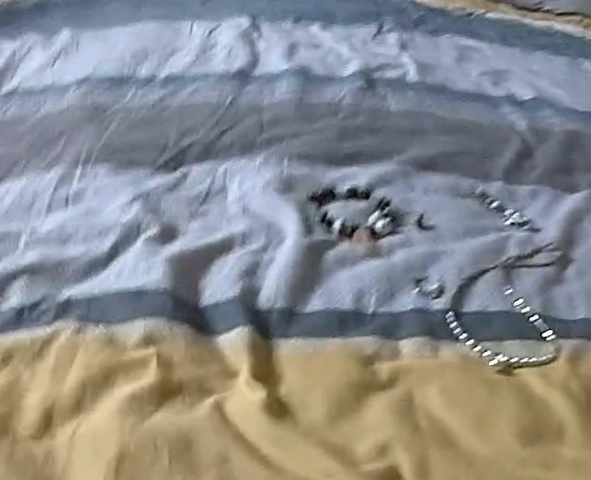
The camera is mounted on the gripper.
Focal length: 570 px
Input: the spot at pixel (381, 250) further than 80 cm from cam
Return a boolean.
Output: false
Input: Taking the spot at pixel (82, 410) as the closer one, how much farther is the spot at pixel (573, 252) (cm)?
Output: 14.6 cm
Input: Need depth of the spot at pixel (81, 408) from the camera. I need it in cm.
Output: 26.3 cm
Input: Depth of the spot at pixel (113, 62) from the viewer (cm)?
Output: 73.5 cm
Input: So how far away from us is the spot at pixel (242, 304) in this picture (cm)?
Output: 32.8 cm
